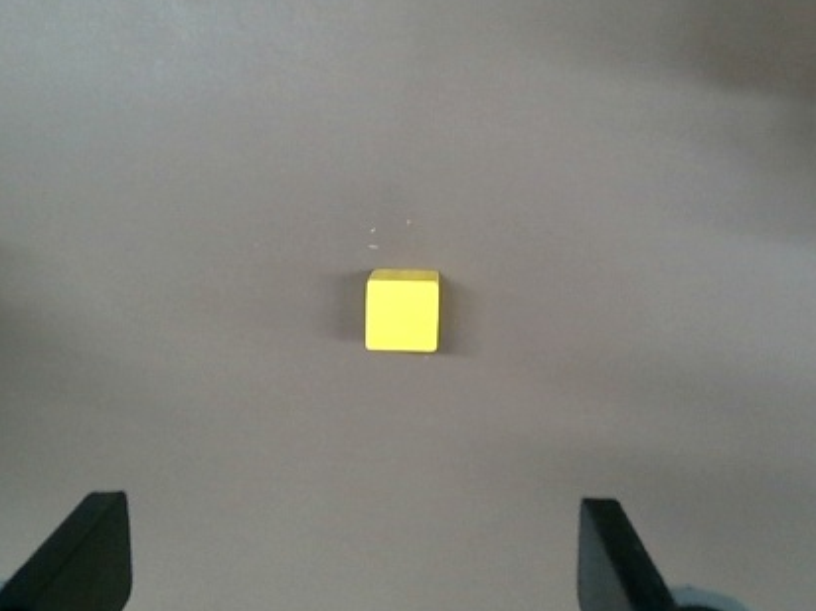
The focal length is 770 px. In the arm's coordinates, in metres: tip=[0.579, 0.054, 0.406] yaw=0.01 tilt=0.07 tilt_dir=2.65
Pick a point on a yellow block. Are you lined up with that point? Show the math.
Yellow block: pixel (400, 293)
Where the gripper would land: (423, 280)
Gap right in the picture ≈ -0.016 m
Gap up in the picture ≈ -0.009 m
Picture right, in the arm's axes = (cos(yaw), sin(yaw)) = (cos(0.01), sin(0.01)) = (1.000, 0.010)
Picture up, in the arm's axes = (-sin(yaw), cos(yaw)) = (-0.010, 1.000)
Move = gap right * picture right + gap up * picture up = -0.016 * (1.000, 0.010) + (-0.009) * (-0.010, 1.000) = (-0.016, -0.009) m
Target = tip + move = (0.579, 0.054) + (-0.016, -0.009) = (0.563, 0.045) m
Length of the move = sqrt((-0.016)^2 + (-0.009)^2) = 0.018 m
Lined up (within 0.02 m)? 0.018 < 0.02, so yes
